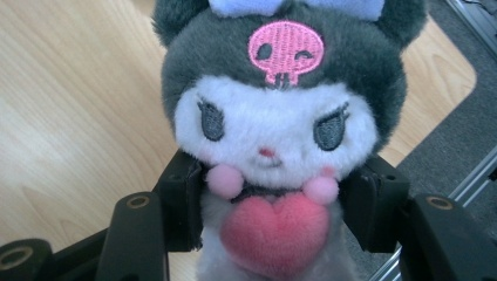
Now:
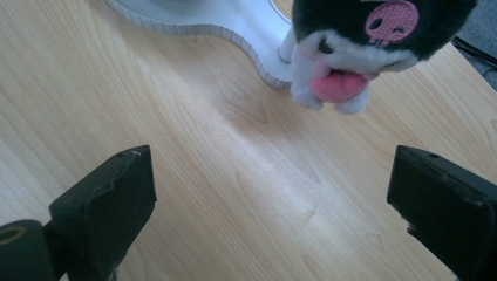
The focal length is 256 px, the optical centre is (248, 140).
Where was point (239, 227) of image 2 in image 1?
hidden
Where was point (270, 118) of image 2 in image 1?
hidden
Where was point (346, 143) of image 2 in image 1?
hidden
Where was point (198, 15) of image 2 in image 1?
out of view
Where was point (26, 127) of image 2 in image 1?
[72, 73]
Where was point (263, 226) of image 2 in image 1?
hidden
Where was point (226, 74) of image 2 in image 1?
hidden
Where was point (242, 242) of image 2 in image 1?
hidden
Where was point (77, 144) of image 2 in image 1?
[108, 84]
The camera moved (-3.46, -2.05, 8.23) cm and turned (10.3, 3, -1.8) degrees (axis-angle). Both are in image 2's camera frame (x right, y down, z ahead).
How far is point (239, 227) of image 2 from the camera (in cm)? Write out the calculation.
In image 1: hidden, so can't triangulate
Depth ≈ 21.4 cm
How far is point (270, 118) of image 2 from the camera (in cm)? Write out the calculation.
In image 1: hidden, so can't triangulate
Depth ≈ 23.3 cm
